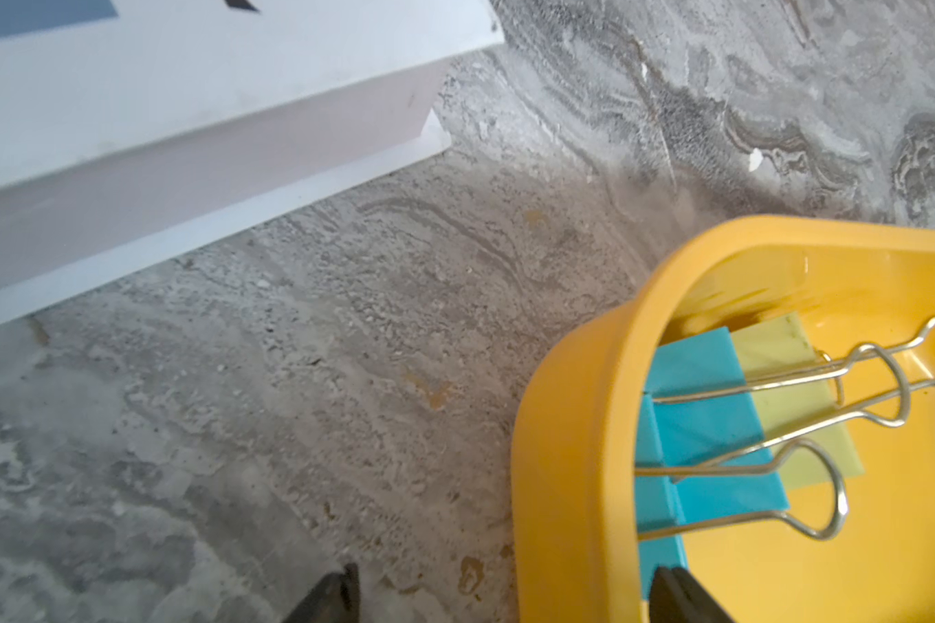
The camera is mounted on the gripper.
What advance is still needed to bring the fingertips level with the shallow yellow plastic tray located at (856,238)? around 33 mm
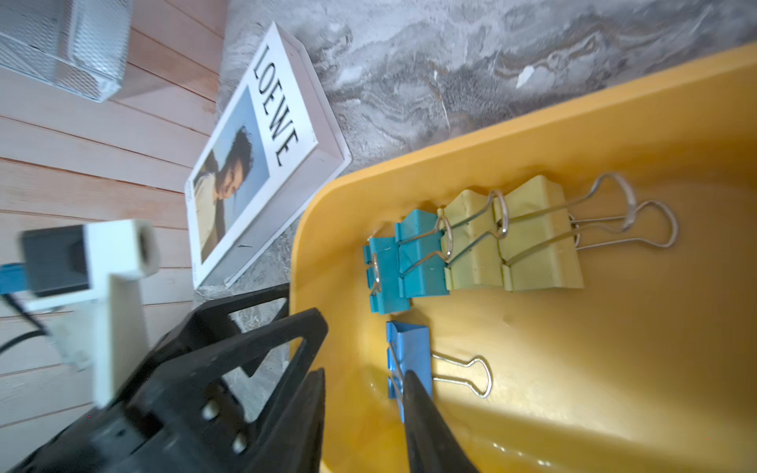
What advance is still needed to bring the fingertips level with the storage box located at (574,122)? around 40 mm
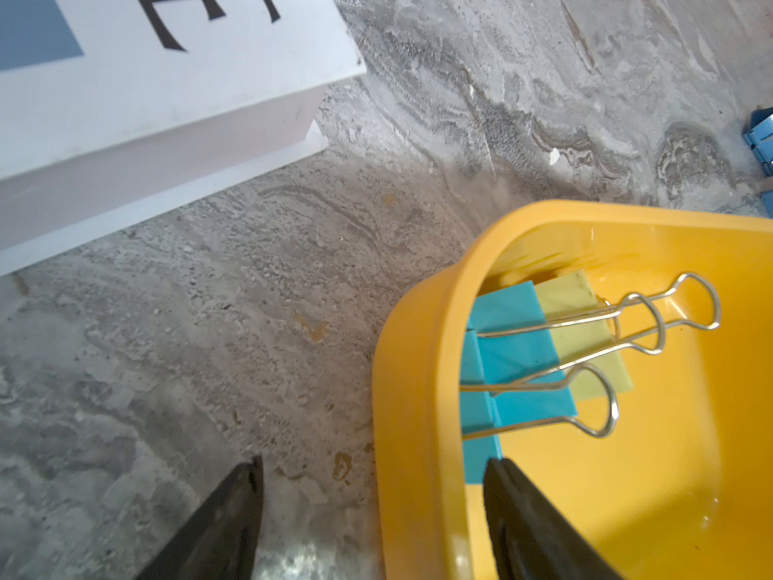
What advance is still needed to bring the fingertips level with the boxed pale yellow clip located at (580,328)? around 54 mm
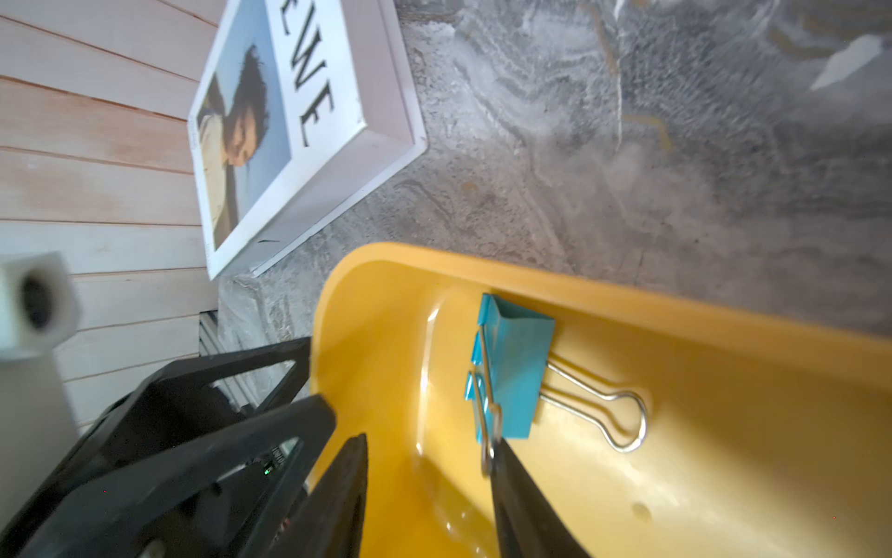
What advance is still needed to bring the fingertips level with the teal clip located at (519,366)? around 29 mm
